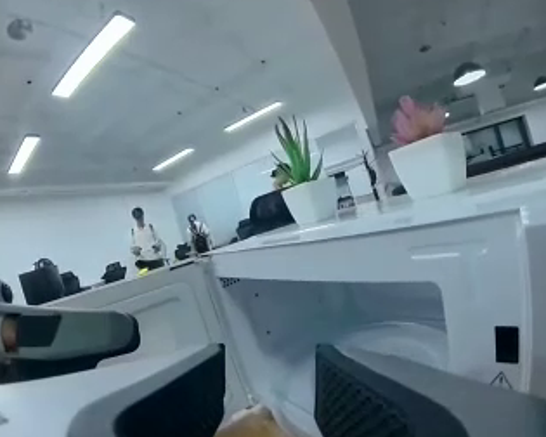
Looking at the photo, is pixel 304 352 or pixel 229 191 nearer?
pixel 304 352

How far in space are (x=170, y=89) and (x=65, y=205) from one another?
300.0 cm

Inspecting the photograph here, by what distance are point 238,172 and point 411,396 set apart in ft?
16.464

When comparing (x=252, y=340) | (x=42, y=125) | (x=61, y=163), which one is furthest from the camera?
(x=61, y=163)

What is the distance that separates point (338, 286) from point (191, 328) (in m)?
0.289

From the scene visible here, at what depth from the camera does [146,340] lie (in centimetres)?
29.7

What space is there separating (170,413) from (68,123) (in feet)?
14.206

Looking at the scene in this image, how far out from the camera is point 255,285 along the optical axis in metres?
0.383

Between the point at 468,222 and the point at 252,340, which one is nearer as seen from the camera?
the point at 468,222

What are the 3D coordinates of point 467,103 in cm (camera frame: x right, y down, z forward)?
(385.0, -227.8, 423.6)

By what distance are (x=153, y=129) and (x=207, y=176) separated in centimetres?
145.5

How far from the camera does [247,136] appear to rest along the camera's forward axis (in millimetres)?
4900

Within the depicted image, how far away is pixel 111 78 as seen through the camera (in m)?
2.625

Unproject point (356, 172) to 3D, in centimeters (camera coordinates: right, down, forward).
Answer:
(151.1, -83.5, 458.9)

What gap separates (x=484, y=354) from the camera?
4.16 inches

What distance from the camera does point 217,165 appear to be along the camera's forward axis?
505.9 centimetres

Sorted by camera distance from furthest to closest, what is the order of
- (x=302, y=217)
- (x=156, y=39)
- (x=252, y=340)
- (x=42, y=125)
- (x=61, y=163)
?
(x=61, y=163) > (x=42, y=125) > (x=156, y=39) > (x=252, y=340) > (x=302, y=217)

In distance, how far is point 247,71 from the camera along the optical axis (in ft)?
10.963

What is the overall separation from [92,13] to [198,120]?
2436 millimetres

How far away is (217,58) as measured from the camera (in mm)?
2936

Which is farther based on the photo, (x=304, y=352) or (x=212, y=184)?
(x=212, y=184)

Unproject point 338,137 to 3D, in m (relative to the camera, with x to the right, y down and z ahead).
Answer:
(1.228, -1.503, 4.675)

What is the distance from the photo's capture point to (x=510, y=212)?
8.7 centimetres
